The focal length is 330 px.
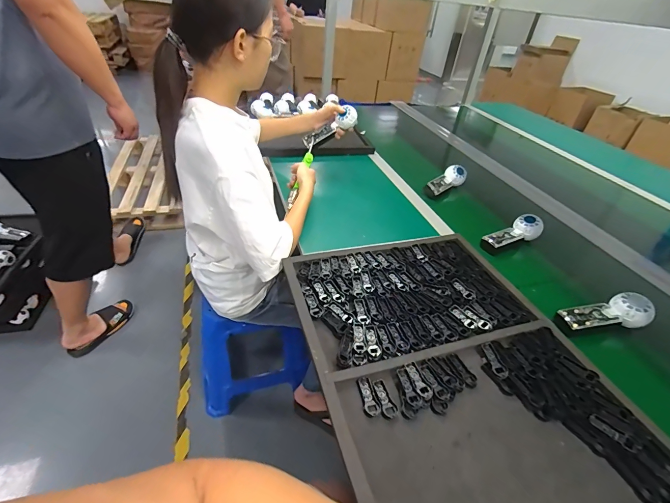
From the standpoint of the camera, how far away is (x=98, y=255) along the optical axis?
3.803 feet

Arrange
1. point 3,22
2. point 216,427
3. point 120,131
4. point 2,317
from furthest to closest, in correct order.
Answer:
point 2,317
point 216,427
point 120,131
point 3,22

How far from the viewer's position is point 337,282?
2.034ft

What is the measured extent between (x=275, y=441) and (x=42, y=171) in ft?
3.56

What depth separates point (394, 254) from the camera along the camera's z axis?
2.287 feet

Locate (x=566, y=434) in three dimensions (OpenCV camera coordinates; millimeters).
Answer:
(314, 249, 447)

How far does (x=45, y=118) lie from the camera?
87.3cm

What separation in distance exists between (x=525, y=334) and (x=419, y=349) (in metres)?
0.20

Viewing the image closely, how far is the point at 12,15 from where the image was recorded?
2.340ft

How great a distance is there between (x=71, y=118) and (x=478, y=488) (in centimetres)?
120.5

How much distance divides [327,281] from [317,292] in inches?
1.30

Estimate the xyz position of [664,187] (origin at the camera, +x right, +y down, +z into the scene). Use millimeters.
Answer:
(1818, -352, 1815)

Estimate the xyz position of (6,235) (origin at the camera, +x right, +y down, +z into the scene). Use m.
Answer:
(-1.307, -0.062, 1.309)

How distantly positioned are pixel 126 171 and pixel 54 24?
4.751 feet

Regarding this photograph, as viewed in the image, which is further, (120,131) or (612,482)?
(120,131)

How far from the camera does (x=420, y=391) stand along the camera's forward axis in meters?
0.47

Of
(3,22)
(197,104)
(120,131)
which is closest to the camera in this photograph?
(197,104)

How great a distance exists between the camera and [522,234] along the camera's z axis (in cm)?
78.8

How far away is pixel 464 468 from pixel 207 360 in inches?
33.59

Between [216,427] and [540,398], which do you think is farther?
[216,427]

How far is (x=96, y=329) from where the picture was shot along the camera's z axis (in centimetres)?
124.6

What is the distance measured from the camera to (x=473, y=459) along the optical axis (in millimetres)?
408
